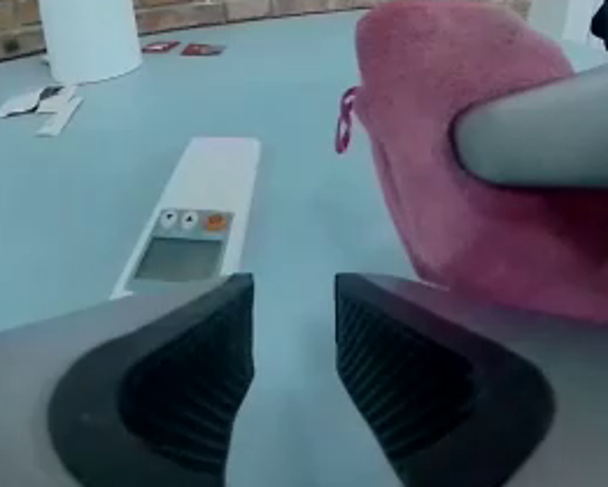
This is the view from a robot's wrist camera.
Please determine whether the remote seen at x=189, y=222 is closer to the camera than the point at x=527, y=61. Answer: no
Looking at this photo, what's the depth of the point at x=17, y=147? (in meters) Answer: 0.276
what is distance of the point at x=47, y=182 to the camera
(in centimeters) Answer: 24.4
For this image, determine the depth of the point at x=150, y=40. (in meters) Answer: 0.540
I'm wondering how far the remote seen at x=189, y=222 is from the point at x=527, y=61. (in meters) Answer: 0.175
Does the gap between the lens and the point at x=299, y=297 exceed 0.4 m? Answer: no
